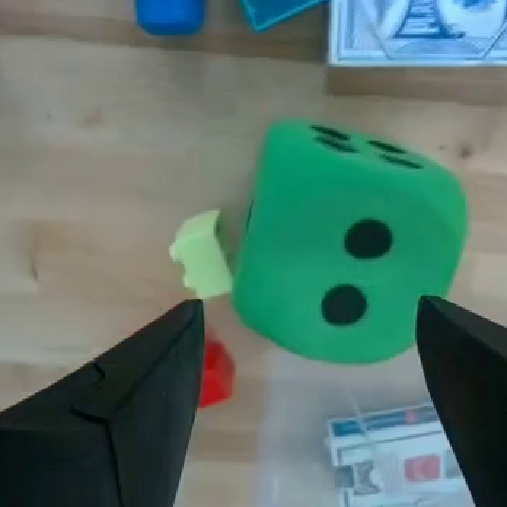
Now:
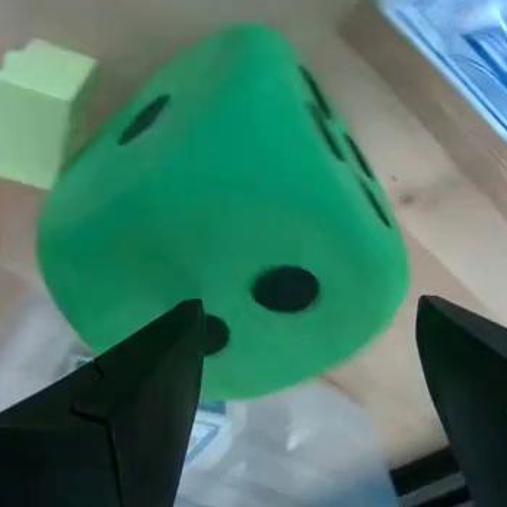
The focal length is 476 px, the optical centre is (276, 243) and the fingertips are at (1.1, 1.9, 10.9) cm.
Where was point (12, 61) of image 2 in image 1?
[179, 235]
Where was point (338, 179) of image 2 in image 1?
[354, 161]
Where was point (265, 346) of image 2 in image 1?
[390, 286]
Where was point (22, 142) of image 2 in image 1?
[204, 270]
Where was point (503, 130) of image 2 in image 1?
[470, 61]
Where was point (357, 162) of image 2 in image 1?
[382, 149]
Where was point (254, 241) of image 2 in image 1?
[326, 221]
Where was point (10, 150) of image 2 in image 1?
[201, 279]
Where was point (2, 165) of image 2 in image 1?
[203, 291]
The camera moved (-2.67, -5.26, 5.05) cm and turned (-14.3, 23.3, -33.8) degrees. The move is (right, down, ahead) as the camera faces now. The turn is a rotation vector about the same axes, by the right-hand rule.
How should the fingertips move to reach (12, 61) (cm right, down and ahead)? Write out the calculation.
Match in image 1: (179, 235)
Lens distortion: small
Without the rotation = (179, 235) rotated by (14.3, -23.3, 33.8) degrees = (13, -27)
Disparity in y = -27 - 61 = -88 px
Pixels from centre = -27 - 243 = -270 px
Depth = (focal length * move down - pixels from centre * move ahead) / disparity = (476 * (-5.26) - (-270) * 5.05) / (-88) = (-2503.76 - (-1363.5)) / (-88) = -1140.26 / (-88) = 13.0 cm
Right of the camera = (x - centre x) * depth / focal length = (12 - 276) * 13.0 / 476 = -7.2 cm
Down from the camera = (y - centre y) * depth / focal length = (61 - 243) * 13.0 / 476 = -5.0 cm
Offset = (right, down, depth) - fingertips = (-7.2, -5.0, 13.0) - (1.1, 1.9, 10.9) = (-8.3, -6.9, 2.1) cm
Would closing now pinch that exact spot? no
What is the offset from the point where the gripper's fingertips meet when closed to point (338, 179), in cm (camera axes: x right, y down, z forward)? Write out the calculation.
Match in image 1: (354, 161)
Lens distortion: small
Without the rotation = (354, 161) rotated by (14.3, -23.3, 33.8) degrees = (239, 42)
Disparity in y = 42 - 179 = -137 px
Pixels from centre = 42 - 243 = -201 px
Depth = (focal length * move down - pixels from centre * move ahead) / disparity = (476 * (-5.26) - (-201) * 5.05) / (-137) = (-2503.76 - (-1015.05)) / (-137) = -1488.71 / (-137) = 10.9 cm
Right of the camera = (x - centre x) * depth / focal length = (338 - 276) * 10.9 / 476 = 1.4 cm
Down from the camera = (y - centre y) * depth / focal length = (179 - 243) * 10.9 / 476 = -1.5 cm
Offset = (right, down, depth) - fingertips = (1.4, -1.5, 10.9) - (1.1, 1.9, 10.9) = (0.3, -3.4, 0.0) cm
Would closing now pinch that exact spot? no
